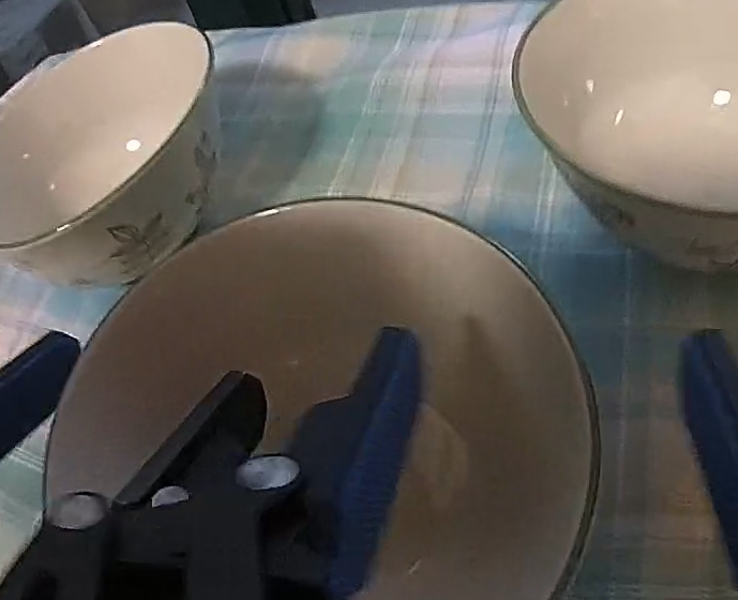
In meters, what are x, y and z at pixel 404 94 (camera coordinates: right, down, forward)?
(0.014, -0.093, 0.291)

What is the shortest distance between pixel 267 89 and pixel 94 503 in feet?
0.907

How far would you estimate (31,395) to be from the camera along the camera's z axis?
0.159m

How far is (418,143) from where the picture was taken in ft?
0.892

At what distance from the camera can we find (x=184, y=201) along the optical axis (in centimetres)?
23.2

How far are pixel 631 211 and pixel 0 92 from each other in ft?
4.758

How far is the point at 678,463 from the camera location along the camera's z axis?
16.9 cm

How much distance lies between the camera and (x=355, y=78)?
30.9 cm

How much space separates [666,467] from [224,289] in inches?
5.10

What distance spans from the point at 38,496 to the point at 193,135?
0.150 m

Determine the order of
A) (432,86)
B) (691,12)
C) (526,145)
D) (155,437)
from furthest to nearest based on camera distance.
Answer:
(432,86), (526,145), (691,12), (155,437)

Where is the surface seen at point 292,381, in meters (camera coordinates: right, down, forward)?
(-0.021, 0.023, 0.181)

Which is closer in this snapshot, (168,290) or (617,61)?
(168,290)

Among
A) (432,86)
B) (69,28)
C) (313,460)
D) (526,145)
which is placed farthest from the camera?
(69,28)

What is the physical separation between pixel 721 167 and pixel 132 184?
0.197 meters

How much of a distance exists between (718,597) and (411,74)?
0.252 m

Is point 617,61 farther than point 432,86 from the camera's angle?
No

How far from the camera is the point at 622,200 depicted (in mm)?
148

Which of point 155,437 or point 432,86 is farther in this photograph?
point 432,86

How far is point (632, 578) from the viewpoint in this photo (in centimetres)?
15.6

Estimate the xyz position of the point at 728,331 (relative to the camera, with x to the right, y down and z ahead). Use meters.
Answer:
(0.111, 0.013, 0.185)

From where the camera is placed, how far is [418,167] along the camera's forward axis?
0.865ft

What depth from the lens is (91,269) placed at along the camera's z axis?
225 millimetres
